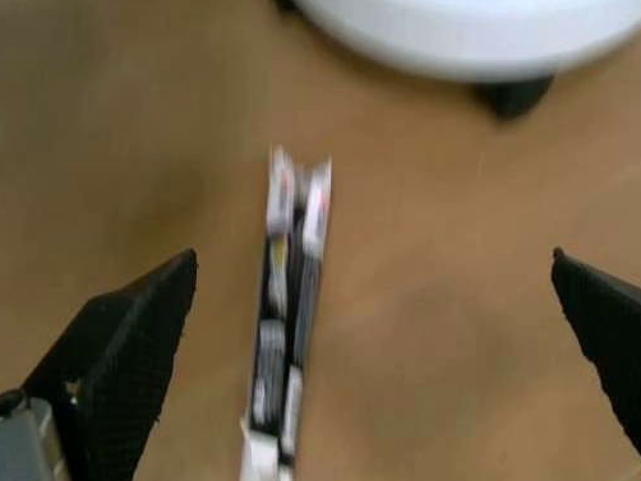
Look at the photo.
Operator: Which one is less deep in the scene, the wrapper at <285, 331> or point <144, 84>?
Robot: wrapper at <285, 331>
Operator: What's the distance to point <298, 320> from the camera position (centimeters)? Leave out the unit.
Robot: 29.8
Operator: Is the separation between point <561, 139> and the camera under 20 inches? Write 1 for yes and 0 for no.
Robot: 1
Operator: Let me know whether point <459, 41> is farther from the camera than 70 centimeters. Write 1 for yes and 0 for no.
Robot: 0
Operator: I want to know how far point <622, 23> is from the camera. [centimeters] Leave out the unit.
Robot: 28.7
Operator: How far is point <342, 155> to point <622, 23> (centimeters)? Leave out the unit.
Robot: 21.8
